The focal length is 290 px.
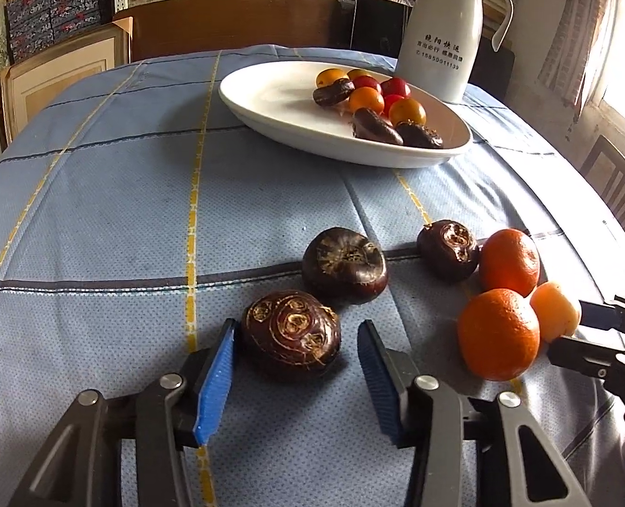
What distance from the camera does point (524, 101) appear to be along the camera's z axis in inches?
43.45

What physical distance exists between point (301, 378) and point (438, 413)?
5.7 cm

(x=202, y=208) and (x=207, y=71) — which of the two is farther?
(x=207, y=71)

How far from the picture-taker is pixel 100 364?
0.100 metres

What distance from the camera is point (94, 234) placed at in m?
0.146

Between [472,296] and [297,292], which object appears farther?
[472,296]

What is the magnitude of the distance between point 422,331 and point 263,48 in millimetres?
590

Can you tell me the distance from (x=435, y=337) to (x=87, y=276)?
0.637 ft

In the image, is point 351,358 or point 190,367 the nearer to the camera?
point 190,367

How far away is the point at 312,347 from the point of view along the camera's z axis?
105mm

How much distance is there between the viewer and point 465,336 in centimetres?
11.6

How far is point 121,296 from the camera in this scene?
4.93 inches

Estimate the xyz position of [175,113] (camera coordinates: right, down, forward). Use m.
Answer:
(-0.144, -0.152, 0.258)

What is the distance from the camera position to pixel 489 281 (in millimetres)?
147

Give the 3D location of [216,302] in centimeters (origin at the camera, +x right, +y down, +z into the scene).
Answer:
(-4.6, 2.4, 13.3)

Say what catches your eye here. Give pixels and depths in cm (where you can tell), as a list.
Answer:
- wooden chair [623, 200]
- dark brown water chestnut [291, 334]
- round table [91, 182]: 17.6 cm
- white thermos jug [442, 24]

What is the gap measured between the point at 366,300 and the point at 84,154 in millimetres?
272

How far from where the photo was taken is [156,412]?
0.059 metres
